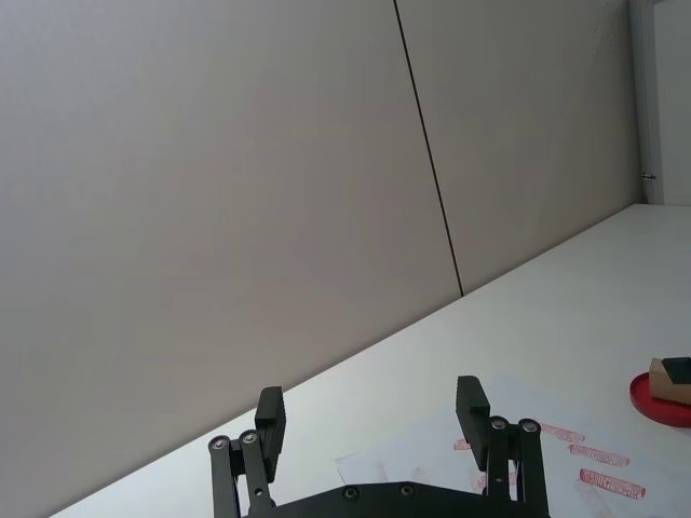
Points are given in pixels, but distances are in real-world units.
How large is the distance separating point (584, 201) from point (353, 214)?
0.469 m

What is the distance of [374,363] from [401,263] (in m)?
0.171

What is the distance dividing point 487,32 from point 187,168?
46.8 cm

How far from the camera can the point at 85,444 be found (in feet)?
1.493

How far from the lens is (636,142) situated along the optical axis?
804 millimetres

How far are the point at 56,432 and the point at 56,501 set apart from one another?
77mm

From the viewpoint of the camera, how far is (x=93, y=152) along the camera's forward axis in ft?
1.375

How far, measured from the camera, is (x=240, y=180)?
48.7 cm

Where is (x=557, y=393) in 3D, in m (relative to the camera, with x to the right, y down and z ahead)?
(0.190, 0.118, 0.376)

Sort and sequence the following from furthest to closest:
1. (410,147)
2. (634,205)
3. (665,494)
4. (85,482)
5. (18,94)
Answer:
(634,205) → (410,147) → (85,482) → (18,94) → (665,494)

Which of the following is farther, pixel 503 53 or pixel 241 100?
pixel 503 53

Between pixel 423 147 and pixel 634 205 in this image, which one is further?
pixel 634 205

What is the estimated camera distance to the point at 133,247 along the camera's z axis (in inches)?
17.65

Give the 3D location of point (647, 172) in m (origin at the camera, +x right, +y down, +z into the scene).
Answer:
(0.560, -0.165, 0.778)

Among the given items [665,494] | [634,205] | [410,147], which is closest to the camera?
[665,494]

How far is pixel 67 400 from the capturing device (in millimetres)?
441

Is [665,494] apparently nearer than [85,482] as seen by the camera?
Yes

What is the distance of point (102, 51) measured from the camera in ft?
1.342

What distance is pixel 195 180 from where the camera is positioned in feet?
1.527

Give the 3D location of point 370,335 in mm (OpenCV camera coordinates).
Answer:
(37, 105, 601)

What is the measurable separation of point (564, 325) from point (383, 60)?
0.390 metres

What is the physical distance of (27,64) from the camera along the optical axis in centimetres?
38.6
